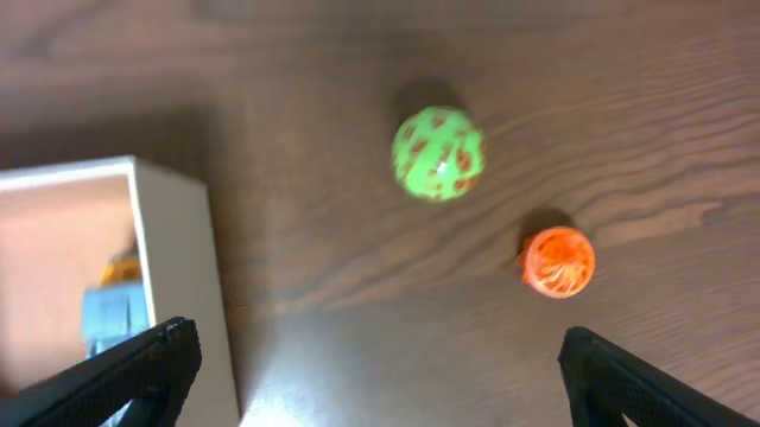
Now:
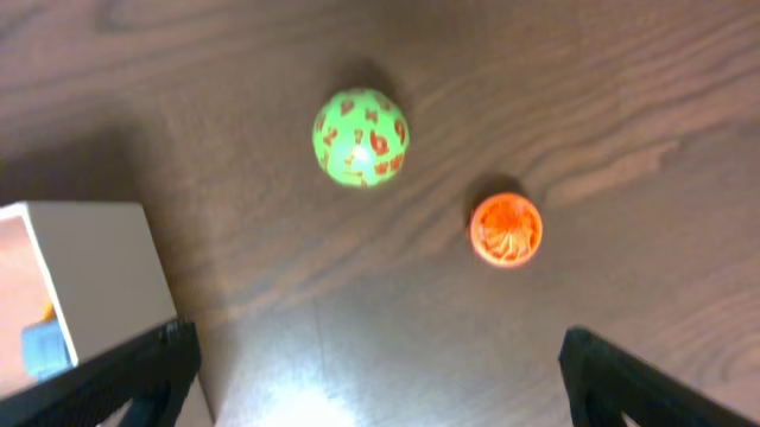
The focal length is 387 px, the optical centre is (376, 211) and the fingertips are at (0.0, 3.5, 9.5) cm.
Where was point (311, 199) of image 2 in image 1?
[372, 207]
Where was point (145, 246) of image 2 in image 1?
[202, 228]
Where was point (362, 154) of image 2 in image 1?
[446, 167]
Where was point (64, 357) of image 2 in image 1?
[126, 323]
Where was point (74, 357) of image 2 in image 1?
[149, 322]
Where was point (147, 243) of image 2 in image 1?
[205, 226]
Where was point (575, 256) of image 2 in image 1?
[618, 298]
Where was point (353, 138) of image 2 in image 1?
[440, 151]
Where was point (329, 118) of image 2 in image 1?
[419, 129]
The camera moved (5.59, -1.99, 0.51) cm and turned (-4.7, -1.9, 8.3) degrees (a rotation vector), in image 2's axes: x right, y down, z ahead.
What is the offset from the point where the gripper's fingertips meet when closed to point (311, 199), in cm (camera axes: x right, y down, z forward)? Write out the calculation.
In image 1: (372, 207)
Lens distortion: small
Corrected for the turn = (372, 207) rotated by (4.7, 1.9, -8.3) degrees = (382, 175)
Disparity in x = 382 − 311 = 71 px
Pixels from centre = 382 − 376 = 6 px
Depth = (focal length × move right − pixels from centre × move ahead) ÷ disparity = (387 × 5.59 − 6 × 0.51) ÷ 71 = (2163.33 − 3.06) ÷ 71 = 2160.27 ÷ 71 = 30.4 cm
Right of the camera = (x − centre x) × depth ÷ focal length = (311 − 376) × 30.4 ÷ 387 = -5.1 cm
Down from the camera = (y − centre y) × depth ÷ focal length = (199 − 211) × 30.4 ÷ 387 = -0.9 cm
Offset = (right, down, depth) − fingertips = (-5.1, -0.9, 30.4) − (0.0, 3.5, 9.5) = (-5.1, -4.4, 20.9) cm
Between the fingers? no
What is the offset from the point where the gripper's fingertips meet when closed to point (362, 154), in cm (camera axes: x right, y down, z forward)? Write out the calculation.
In image 1: (446, 167)
Lens distortion: small
Corrected for the turn = (446, 167) rotated by (4.7, 1.9, -8.3) degrees = (451, 123)
Disparity in x = 451 − 362 = 89 px
Pixels from centre = 451 − 376 = 75 px
Depth = (focal length × move right − pixels from centre × move ahead) ÷ disparity = (387 × 5.59 − 75 × 0.51) ÷ 89 = (2163.33 − 38.25) ÷ 89 = 2125.08 ÷ 89 = 23.9 cm
Right of the camera = (x − centre x) × depth ÷ focal length = (362 − 376) × 23.9 ÷ 387 = -0.9 cm
Down from the camera = (y − centre y) × depth ÷ focal length = (154 − 211) × 23.9 ÷ 387 = -3.5 cm
Offset = (right, down, depth) − fingertips = (-0.9, -3.5, 23.9) − (0.0, 3.5, 9.5) = (-0.9, -7.0, 14.4) cm
Between the fingers? no
